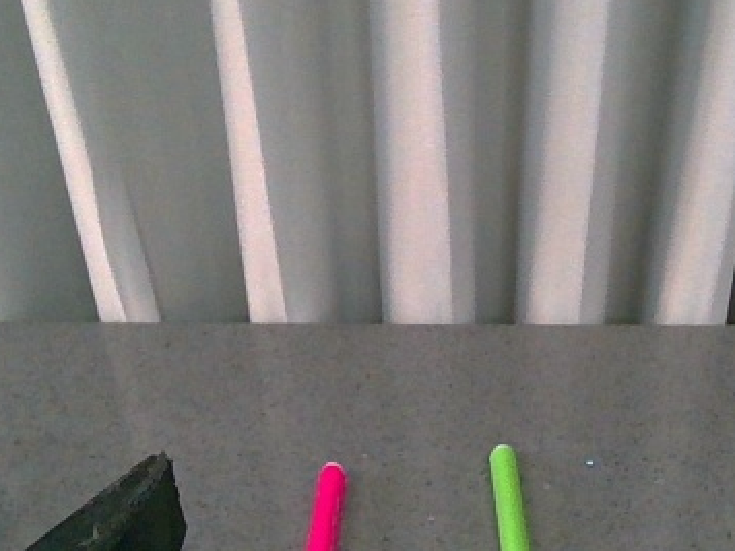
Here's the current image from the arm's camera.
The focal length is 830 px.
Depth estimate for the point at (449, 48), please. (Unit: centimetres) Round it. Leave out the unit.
56
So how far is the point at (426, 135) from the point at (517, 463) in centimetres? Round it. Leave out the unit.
24
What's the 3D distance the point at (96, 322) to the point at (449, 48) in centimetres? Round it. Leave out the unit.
36
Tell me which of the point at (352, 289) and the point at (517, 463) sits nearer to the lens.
point at (517, 463)
